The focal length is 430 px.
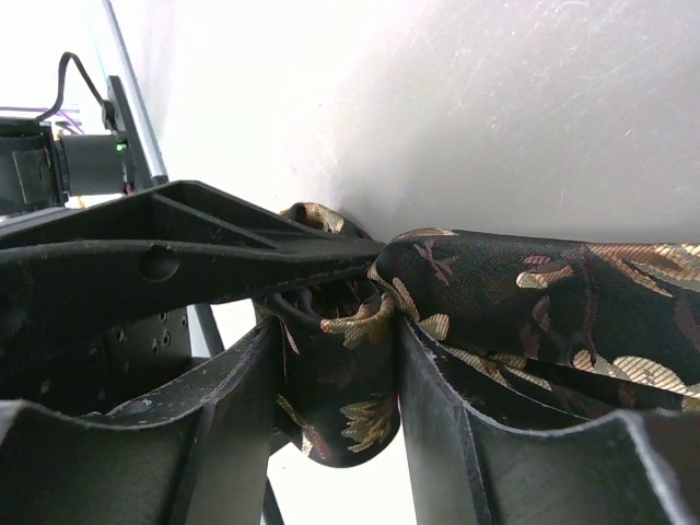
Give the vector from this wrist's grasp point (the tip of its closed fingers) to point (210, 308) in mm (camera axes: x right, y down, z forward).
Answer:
(-111, 15, 204)

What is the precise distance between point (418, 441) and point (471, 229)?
0.060 meters

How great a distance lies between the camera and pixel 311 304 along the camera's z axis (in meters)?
0.137

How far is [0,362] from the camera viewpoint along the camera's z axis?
3.06 inches

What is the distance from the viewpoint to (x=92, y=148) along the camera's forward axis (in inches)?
16.54

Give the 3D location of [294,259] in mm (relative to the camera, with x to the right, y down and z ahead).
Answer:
(-16, -2, 128)

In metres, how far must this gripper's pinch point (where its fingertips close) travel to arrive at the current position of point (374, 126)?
0.070

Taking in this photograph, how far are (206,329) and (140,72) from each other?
0.261 meters

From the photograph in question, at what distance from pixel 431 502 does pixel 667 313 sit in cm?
5.9

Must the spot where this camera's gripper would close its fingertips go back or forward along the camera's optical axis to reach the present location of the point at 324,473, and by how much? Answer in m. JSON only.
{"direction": "forward", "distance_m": 0.084}

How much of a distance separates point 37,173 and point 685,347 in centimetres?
47.1

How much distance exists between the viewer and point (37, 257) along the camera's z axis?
3.10 inches

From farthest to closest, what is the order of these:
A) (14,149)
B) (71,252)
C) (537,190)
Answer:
(14,149) → (537,190) → (71,252)

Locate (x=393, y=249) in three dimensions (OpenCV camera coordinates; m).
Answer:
(0.013, -0.005, 0.128)

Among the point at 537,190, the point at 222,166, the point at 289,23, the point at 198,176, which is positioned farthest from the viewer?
the point at 198,176

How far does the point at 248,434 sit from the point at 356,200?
0.326 feet

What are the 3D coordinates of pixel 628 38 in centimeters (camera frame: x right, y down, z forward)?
(5.6, -4.5, 8.4)

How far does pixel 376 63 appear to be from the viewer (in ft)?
0.472

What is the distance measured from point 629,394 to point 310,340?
7.7cm

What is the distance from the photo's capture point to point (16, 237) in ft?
0.281

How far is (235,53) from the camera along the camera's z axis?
0.760ft

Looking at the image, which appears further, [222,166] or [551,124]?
[222,166]

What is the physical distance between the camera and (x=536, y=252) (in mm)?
97

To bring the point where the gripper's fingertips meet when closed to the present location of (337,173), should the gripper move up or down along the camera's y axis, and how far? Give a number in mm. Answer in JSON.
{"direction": "up", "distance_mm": 58}

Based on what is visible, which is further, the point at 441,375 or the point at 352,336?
the point at 352,336

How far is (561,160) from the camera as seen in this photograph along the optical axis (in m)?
0.100
